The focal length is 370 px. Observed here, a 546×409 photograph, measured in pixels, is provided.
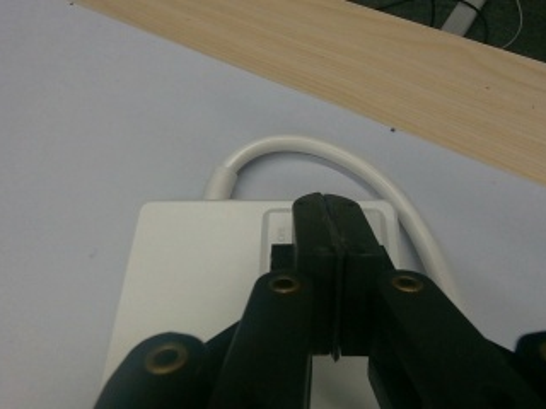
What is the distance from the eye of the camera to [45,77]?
0.19 meters

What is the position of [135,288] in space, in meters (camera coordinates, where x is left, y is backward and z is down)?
(0.041, -0.113, 0.025)

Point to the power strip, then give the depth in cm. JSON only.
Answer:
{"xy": [193, 271], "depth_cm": 11.3}

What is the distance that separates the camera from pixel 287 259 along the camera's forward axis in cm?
8.8

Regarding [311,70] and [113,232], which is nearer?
[113,232]

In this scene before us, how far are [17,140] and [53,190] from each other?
0.04 meters

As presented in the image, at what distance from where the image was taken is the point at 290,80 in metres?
0.21

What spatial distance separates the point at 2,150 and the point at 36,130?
17mm

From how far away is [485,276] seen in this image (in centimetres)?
12.9

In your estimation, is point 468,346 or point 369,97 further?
point 369,97

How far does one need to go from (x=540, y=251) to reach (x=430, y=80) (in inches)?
4.39

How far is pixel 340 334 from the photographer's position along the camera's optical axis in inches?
3.06

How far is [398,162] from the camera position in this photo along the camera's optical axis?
6.05 inches

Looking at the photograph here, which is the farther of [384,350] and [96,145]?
[96,145]

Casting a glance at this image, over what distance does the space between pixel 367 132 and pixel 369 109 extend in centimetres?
3.8

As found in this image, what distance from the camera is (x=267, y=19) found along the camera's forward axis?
231mm

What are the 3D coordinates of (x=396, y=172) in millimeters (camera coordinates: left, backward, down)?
(-51, -151, -13)

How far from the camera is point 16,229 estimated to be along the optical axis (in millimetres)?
154
